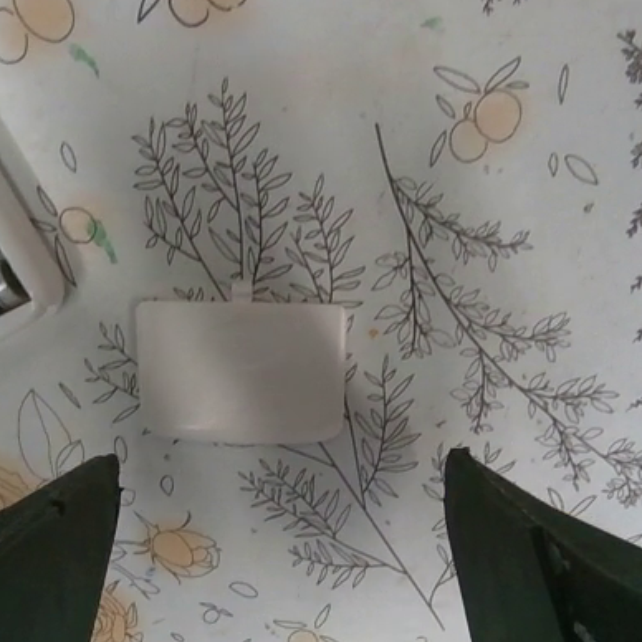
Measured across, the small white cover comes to 50 millimeters.
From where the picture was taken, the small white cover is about 158 millimeters away.
